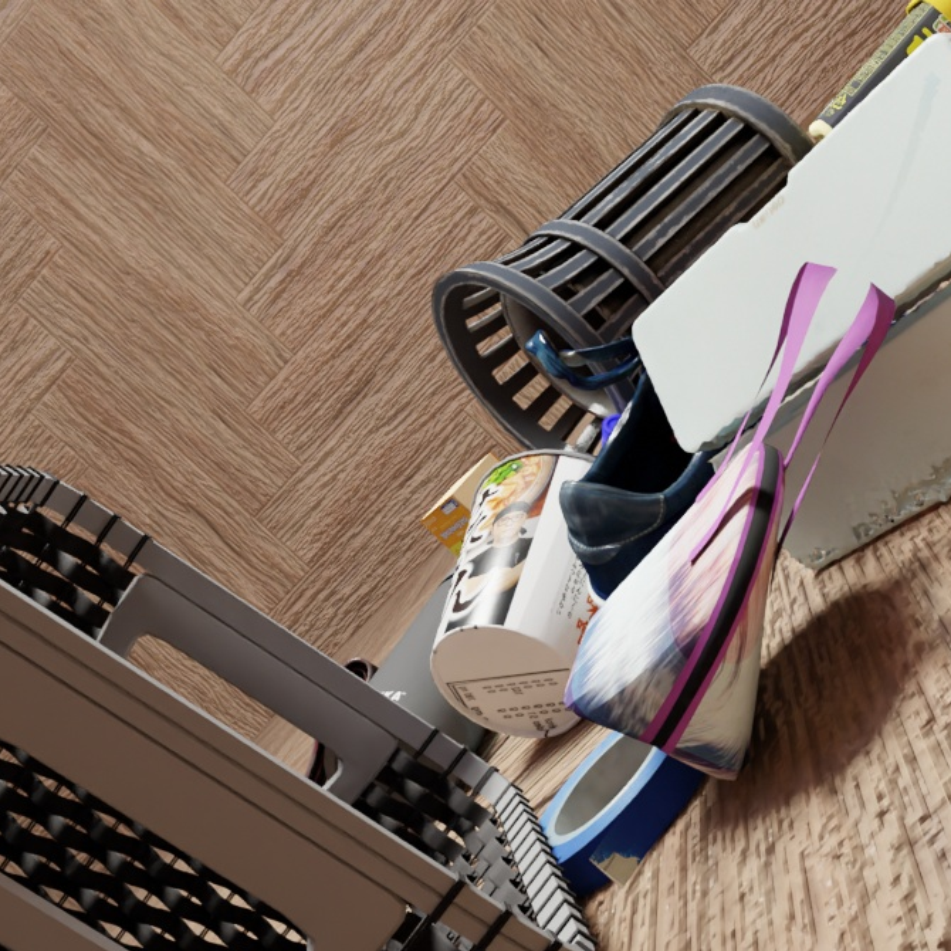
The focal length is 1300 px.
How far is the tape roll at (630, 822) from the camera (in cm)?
51.2
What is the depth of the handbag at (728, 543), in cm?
45.3
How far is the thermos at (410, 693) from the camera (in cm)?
88.6
